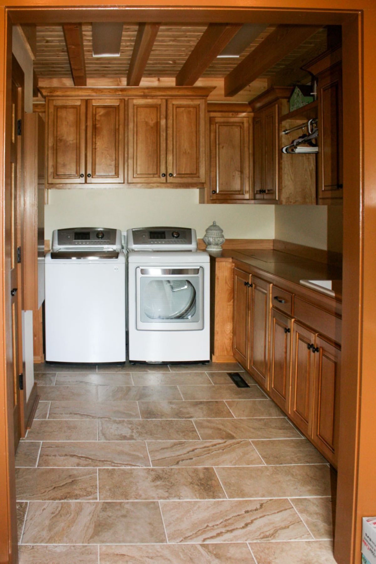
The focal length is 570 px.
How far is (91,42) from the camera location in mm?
3967

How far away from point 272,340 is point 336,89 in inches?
60.4

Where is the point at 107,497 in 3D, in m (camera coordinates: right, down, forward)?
(-0.36, 0.97, 2.57)

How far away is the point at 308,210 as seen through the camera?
15.3ft

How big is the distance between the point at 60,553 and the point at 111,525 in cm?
26

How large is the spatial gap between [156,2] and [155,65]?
2.88 meters

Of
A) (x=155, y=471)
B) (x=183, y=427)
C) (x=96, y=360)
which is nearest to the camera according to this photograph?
(x=155, y=471)

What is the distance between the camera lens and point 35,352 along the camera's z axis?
4848 mm

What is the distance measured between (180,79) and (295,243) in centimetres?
173

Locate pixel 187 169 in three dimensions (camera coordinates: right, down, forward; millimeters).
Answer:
(-7, -990, 5039)

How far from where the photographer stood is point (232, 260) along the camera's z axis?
472cm

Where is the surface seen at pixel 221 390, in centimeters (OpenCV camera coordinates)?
(24, 78, 414)

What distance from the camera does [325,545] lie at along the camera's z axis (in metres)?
2.22

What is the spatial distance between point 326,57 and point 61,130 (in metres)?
2.54

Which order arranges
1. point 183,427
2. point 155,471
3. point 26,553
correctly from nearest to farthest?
point 26,553 → point 155,471 → point 183,427

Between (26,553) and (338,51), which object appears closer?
(26,553)

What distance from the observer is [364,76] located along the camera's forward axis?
73.9 inches

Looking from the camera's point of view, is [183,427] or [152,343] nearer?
[183,427]

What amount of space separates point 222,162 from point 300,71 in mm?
1005

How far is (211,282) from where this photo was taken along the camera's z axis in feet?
16.1

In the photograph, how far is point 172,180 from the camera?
5039 mm

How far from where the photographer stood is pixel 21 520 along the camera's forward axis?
2.36 meters

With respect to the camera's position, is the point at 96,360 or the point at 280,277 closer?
the point at 280,277
